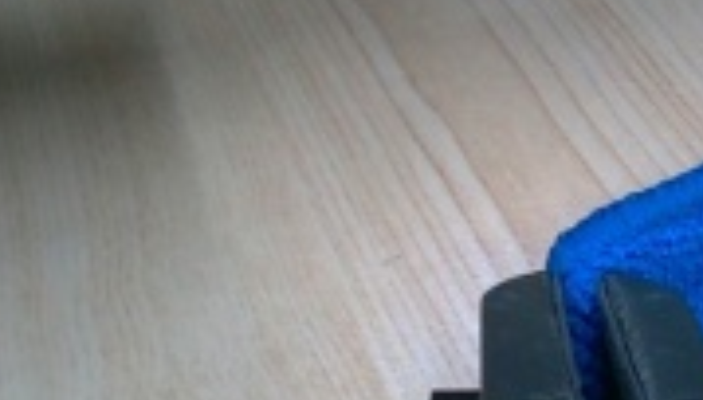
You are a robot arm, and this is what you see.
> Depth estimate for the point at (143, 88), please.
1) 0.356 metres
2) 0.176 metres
2)
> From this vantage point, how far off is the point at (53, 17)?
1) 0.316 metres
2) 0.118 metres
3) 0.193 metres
3)
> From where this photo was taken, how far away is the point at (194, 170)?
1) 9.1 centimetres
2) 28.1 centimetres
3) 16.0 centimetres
3)
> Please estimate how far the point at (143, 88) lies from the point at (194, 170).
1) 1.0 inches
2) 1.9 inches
1)
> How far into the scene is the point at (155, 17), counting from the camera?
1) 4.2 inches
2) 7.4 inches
2)
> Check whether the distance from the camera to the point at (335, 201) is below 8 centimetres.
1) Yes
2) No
2)
